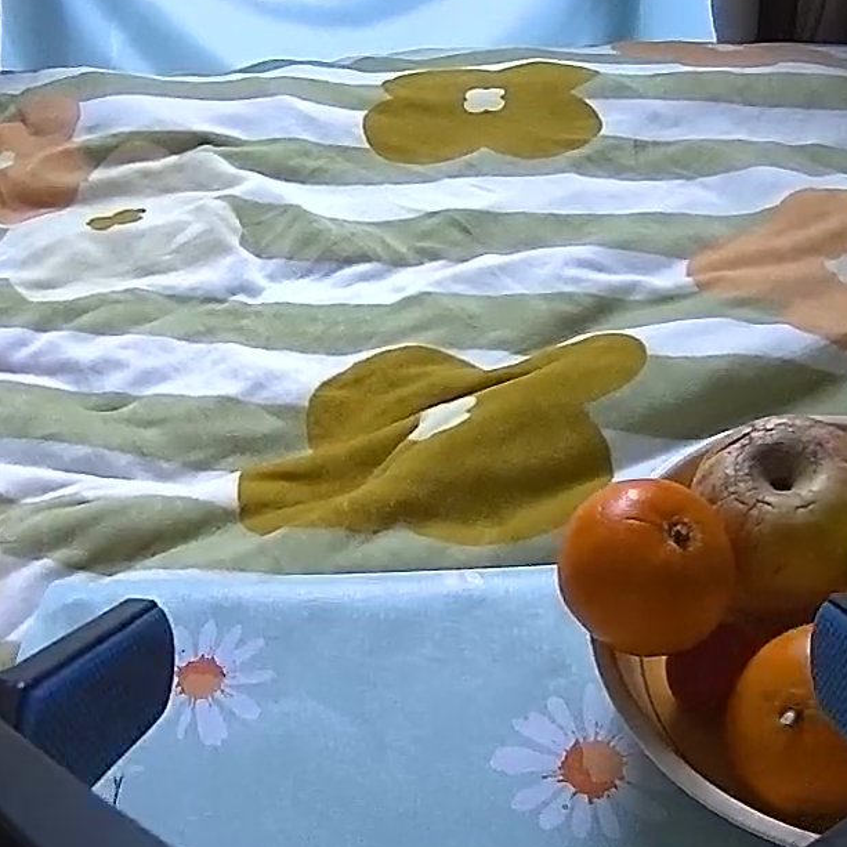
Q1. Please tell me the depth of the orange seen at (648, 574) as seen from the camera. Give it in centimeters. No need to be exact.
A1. 31

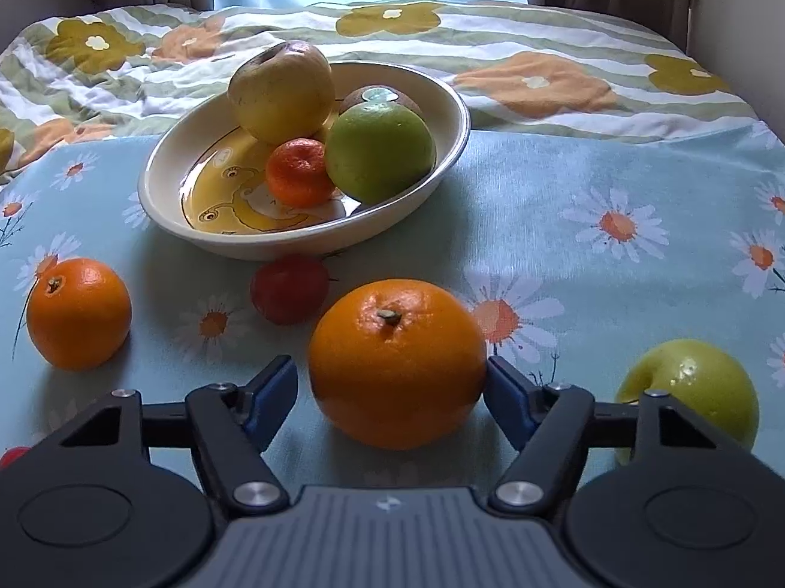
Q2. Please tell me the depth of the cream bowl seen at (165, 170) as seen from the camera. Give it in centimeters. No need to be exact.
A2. 26

